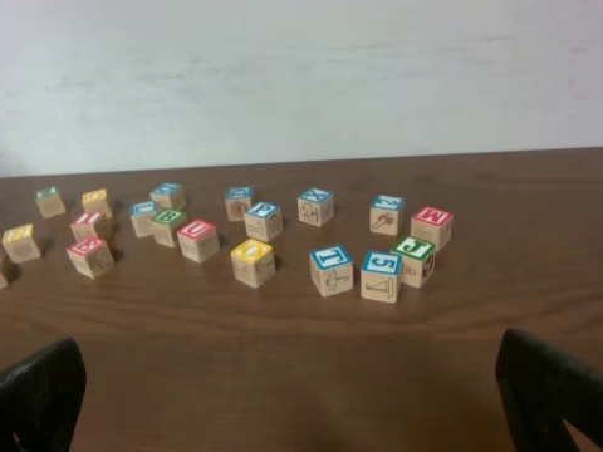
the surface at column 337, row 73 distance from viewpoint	0.56 meters
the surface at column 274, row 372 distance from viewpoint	0.30 meters
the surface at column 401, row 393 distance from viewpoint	0.27 meters
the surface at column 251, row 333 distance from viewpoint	0.33 meters
